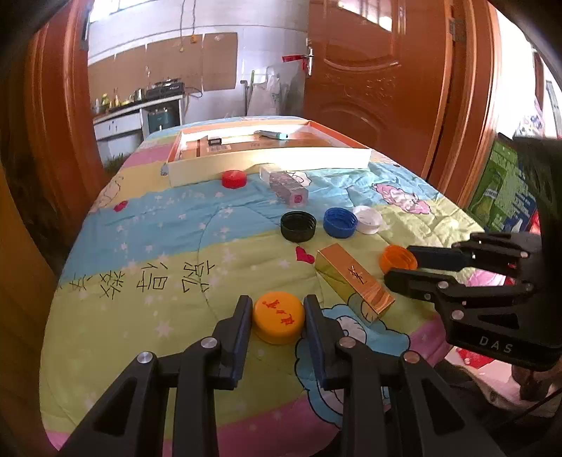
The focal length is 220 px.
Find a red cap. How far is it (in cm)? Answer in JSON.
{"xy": [234, 179], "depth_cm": 23.4}
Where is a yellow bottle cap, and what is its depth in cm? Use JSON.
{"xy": [279, 317], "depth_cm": 10.9}
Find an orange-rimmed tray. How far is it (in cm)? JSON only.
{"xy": [266, 163], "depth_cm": 26.1}
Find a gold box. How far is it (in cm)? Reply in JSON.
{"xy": [353, 281], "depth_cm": 12.6}
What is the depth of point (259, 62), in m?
1.586
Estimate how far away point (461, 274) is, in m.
0.151
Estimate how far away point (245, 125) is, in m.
0.414
